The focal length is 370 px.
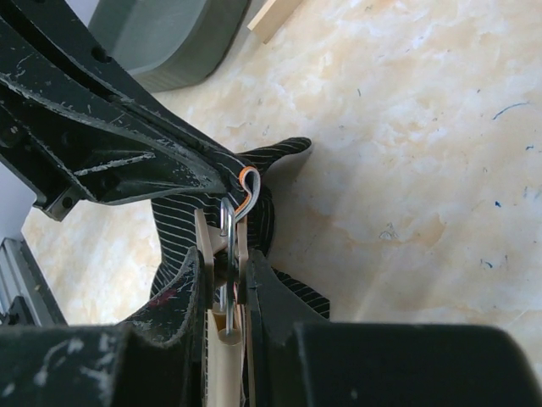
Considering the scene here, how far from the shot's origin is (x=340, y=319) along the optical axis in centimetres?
24.2

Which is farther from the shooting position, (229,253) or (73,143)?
(73,143)

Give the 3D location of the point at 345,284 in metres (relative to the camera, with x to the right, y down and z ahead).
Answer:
(0.049, 0.054, 0.248)

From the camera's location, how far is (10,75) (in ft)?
0.442

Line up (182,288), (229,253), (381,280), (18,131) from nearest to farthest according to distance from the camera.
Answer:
(182,288)
(229,253)
(18,131)
(381,280)

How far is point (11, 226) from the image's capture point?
0.706 m

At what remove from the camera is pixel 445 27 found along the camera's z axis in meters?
0.268

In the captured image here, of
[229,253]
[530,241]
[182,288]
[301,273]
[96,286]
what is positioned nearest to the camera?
[182,288]

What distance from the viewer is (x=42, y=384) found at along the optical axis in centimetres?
2.9

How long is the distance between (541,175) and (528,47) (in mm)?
84

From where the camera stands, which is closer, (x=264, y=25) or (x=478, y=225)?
(x=478, y=225)

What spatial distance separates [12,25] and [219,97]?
0.891 ft

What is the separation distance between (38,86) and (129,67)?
0.499 m

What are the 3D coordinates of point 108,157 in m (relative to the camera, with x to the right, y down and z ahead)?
(-0.079, -0.022, 0.173)

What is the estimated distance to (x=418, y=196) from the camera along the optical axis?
9.42 inches

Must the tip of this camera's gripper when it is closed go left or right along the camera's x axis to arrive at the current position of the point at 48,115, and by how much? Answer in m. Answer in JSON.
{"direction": "left", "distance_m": 0.088}

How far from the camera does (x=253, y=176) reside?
152 mm

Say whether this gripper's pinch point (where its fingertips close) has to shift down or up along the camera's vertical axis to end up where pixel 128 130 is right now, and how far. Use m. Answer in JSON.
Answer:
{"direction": "up", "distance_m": 0.052}

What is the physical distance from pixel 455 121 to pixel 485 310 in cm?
11.6

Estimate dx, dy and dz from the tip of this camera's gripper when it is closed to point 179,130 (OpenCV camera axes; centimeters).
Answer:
(-2.5, -5.4, 1.0)

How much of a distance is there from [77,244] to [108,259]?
10.2 centimetres

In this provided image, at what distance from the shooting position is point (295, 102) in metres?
0.333

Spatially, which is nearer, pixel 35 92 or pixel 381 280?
pixel 35 92

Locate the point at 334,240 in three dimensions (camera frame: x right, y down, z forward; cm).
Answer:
(4.5, 2.6, 26.4)

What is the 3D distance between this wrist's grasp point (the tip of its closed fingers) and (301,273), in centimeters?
13.2

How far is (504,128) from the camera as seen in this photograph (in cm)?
22.3

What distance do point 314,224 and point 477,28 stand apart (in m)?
0.171
